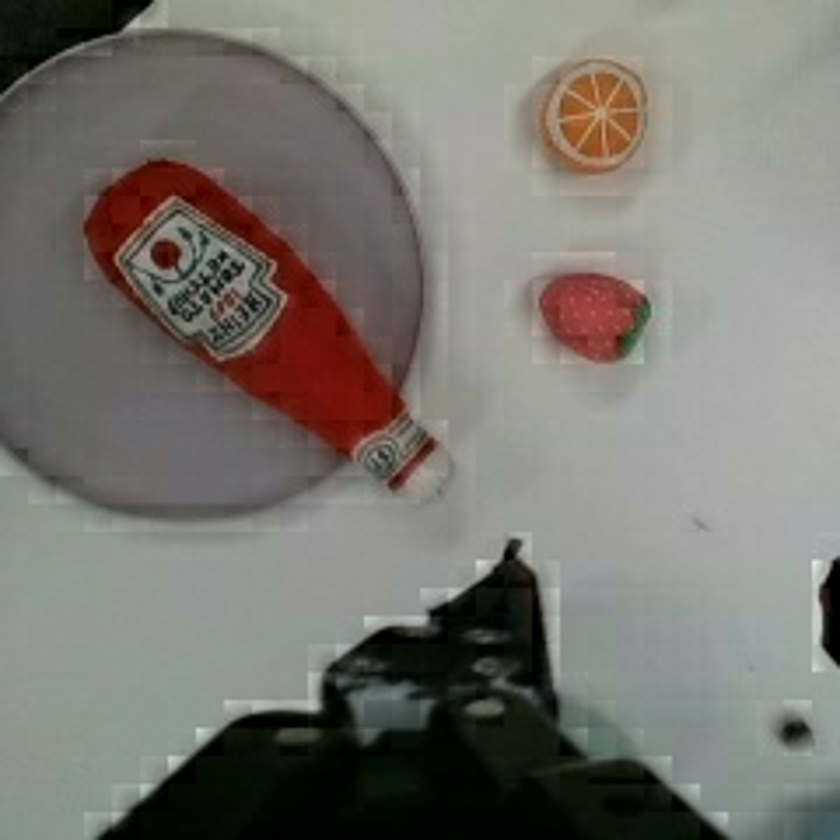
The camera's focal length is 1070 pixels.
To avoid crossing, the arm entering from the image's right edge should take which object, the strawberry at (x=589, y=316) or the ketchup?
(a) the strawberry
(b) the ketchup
(a)
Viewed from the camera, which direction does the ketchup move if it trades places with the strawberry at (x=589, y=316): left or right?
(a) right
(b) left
(a)
